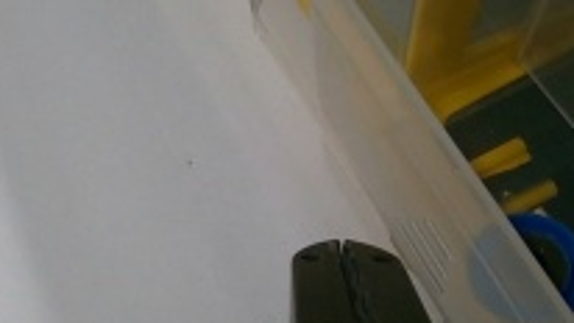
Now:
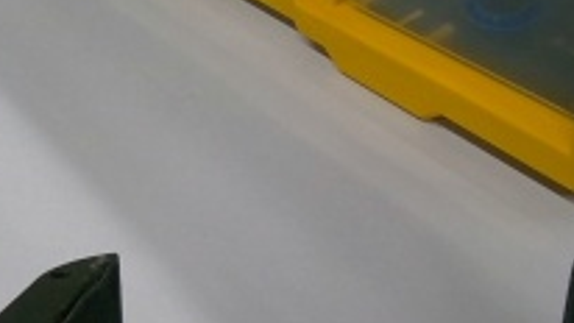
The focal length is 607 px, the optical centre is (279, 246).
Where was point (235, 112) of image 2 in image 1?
[231, 211]
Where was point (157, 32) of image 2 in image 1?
[172, 23]
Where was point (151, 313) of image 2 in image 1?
out of view
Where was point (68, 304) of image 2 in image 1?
on the gripper
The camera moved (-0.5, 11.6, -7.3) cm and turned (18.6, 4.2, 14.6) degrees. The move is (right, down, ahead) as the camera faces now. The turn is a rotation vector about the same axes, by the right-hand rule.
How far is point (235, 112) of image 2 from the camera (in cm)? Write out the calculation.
Match in image 1: (231, 211)
Lens distortion: small
Without the rotation = (231, 211) rotated by (-18.6, -4.2, -14.6) degrees = (202, 431)
Shift in y = 431 - 112 = 319 px
Pixels from centre = 431 - 246 = 185 px
Depth = (focal length × move down - pixels from centre × move ahead) / shift = (607 × 11.6 - 185 × (-7.3)) / 319 = (7041.2 - (-1350.5)) / 319 = 8391.7 / 319 = 26.3 cm
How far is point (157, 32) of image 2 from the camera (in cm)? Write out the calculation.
Match in image 1: (172, 23)
Lens distortion: small
Without the rotation = (172, 23) rotated by (-18.6, -4.2, -14.6) degrees = (106, 263)
Shift in y = 263 - 32 = 231 px
Pixels from centre = 263 - 246 = 17 px
Depth = (focal length × move down - pixels from centre × move ahead) / shift = (607 × 11.6 - 17 × (-7.3)) / 231 = (7041.2 - (-124.1)) / 231 = 7165.3 / 231 = 31.0 cm
